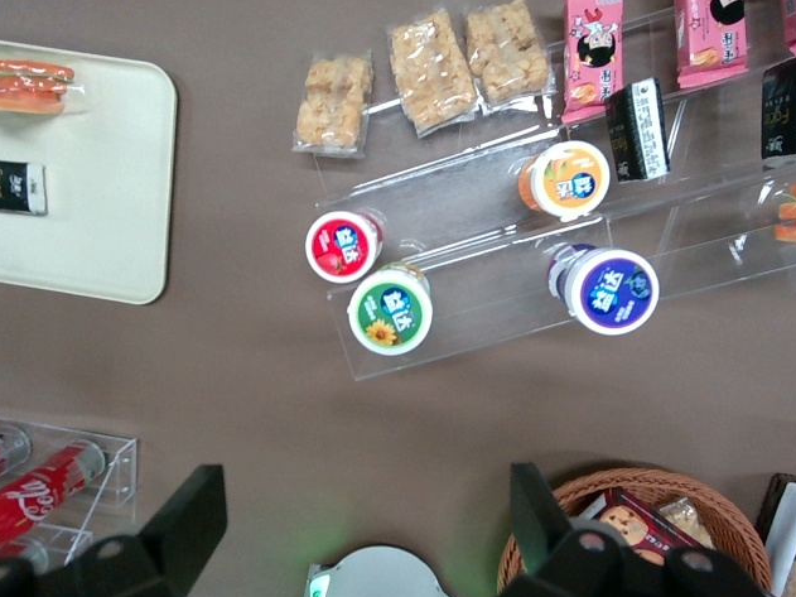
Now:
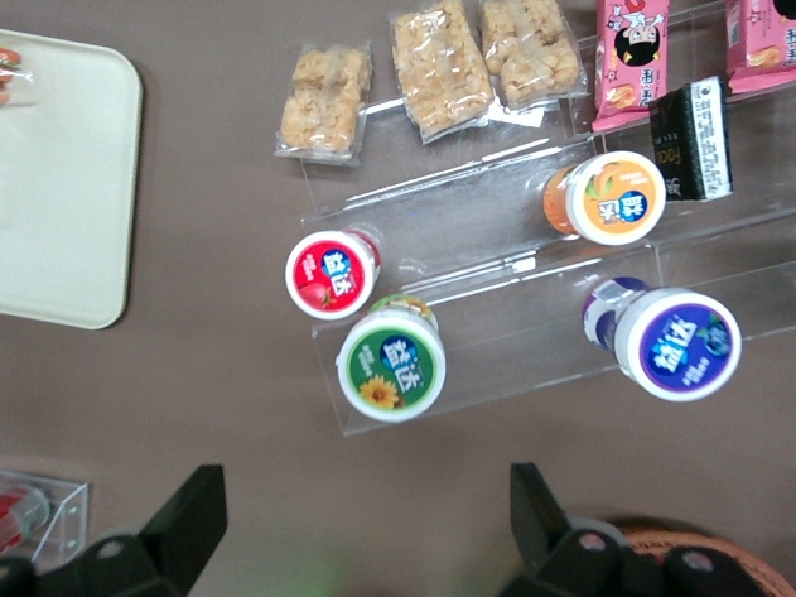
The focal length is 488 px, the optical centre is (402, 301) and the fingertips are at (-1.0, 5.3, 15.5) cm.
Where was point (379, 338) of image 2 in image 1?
[380, 290]
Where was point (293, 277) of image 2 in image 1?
[311, 248]
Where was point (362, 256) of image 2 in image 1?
[367, 231]
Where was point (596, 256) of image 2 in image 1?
[557, 227]
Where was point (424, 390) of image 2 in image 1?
[415, 330]
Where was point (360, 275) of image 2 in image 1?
[365, 246]
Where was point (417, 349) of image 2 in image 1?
[409, 298]
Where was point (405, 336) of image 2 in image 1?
[400, 288]
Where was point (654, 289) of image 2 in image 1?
[593, 249]
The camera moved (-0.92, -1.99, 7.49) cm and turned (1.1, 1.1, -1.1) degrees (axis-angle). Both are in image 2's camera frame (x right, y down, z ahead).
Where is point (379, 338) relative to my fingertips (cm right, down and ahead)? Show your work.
Same point in image 1: (380, 290)
Lens distortion: small
With the camera's turn undone = (380, 290) rotated by (-1.1, -1.1, 1.1) degrees = (371, 299)
Disparity in y = 299 - 338 = -39 px
Pixels from centre = 299 - 301 = -2 px
Depth = (focal length * move down - pixels from centre * move ahead) / disparity = (488 * (-1.99) - (-2) * 7.49) / (-39) = (-971.12 - (-14.98)) / (-39) = -956.14 / (-39) = 24.5 cm
Right of the camera = (x - centre x) * depth / focal length = (379 - 402) * 24.5 / 488 = -1.2 cm
Down from the camera = (y - centre y) * depth / focal length = (338 - 301) * 24.5 / 488 = 1.9 cm
Offset = (right, down, depth) - fingertips = (-1.2, 1.9, 24.5) - (-1.0, 5.3, 15.5) = (-0.2, -3.4, 9.0) cm
Between the fingers? no
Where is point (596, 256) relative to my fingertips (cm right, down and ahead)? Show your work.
Same point in image 1: (557, 227)
Lens distortion: small
With the camera's turn undone = (557, 227) rotated by (-1.1, -1.1, 1.1) degrees = (548, 240)
Disparity in x = 548 - 596 = -48 px
Pixels from centre = 548 - 402 = 146 px
Depth = (focal length * move right - pixels from centre * move ahead) / disparity = (488 * (-0.92) - 146 * 7.49) / (-48) = (-448.96 - 1093.54) / (-48) = -1542.5 / (-48) = 32.1 cm
Right of the camera = (x - centre x) * depth / focal length = (596 - 402) * 32.1 / 488 = 12.8 cm
Down from the camera = (y - centre y) * depth / focal length = (256 - 301) * 32.1 / 488 = -3.0 cm
Offset = (right, down, depth) - fingertips = (12.8, -3.0, 32.1) - (-1.0, 5.3, 15.5) = (13.8, -8.3, 16.6) cm
Between the fingers? no
